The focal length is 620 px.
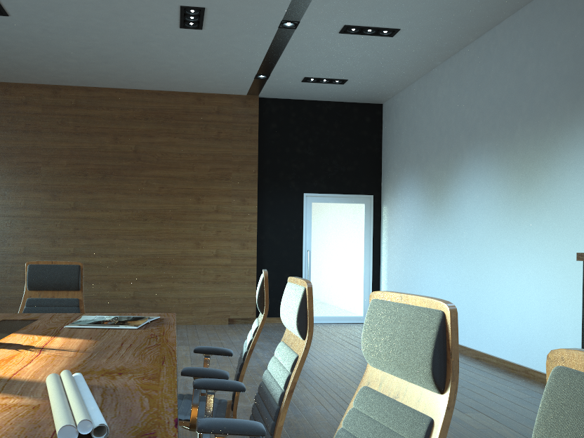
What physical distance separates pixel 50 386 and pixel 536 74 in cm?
576

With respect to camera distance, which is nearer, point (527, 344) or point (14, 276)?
point (527, 344)

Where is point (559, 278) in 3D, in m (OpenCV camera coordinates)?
(2.43, 0.54, 5.71)

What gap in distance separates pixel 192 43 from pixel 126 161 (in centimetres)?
279

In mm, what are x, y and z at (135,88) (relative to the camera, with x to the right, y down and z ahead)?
(-2463, -2038, 9821)

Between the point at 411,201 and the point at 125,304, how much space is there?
468 centimetres

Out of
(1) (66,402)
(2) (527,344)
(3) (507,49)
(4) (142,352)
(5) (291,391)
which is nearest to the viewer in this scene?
(1) (66,402)

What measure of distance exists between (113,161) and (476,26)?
5657 millimetres

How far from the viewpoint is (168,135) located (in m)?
9.91

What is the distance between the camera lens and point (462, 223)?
7.62 m

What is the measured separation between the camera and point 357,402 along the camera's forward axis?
1.65 metres

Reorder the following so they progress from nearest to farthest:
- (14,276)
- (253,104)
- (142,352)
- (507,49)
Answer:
(142,352) < (507,49) < (14,276) < (253,104)

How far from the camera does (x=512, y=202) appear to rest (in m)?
6.54

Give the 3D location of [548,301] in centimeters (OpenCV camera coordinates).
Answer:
(240, 77, 585)

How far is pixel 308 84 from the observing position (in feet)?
31.2

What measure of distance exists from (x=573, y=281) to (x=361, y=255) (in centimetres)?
521

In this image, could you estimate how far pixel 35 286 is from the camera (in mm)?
4287

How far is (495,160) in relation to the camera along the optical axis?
691 centimetres

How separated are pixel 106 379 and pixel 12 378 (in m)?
0.30

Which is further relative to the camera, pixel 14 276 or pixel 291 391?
pixel 14 276

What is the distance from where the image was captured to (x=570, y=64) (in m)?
5.70

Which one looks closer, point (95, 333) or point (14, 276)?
point (95, 333)

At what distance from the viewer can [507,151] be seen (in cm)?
667
